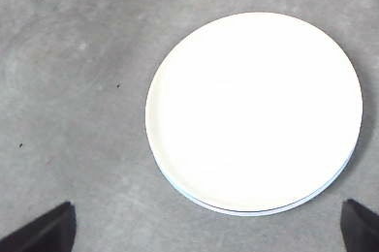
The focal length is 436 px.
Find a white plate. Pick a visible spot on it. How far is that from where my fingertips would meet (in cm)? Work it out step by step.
Where the fingertips would meet: at (211, 214), depth: about 12.3 cm
White plate: at (254, 112), depth: about 43.5 cm
Ahead = object depth - fingertip depth = 43.5 - 12.3 = 31.2 cm
Right of the fingertips: about 4.5 cm
Down from the fingertips: about -2.7 cm
Total distance = sqrt(ahead^2 + right^2 + down^2) = sqrt(31.2^2 + 4.5^2 + (-2.7)^2) = 31.6 cm
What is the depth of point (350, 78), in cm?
40.7
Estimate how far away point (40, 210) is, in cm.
43.4
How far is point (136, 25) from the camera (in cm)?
51.7
